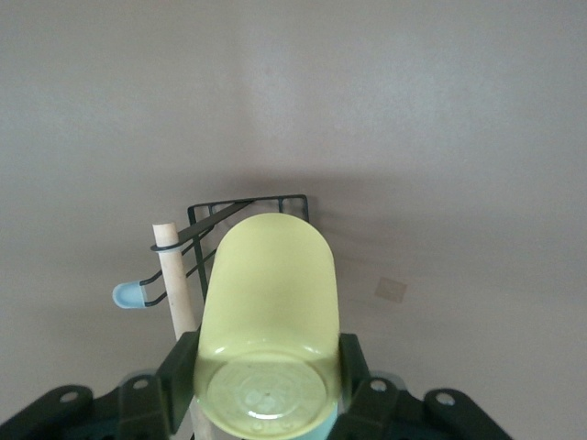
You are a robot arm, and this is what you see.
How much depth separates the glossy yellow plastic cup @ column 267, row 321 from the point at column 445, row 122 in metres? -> 0.198
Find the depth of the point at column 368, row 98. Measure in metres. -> 0.344
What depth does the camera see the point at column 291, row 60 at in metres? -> 0.349
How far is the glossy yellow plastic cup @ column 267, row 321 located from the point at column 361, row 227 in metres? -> 0.249
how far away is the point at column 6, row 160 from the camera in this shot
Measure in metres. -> 0.427
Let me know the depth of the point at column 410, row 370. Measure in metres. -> 0.398
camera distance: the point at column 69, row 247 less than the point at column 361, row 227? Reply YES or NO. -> NO.
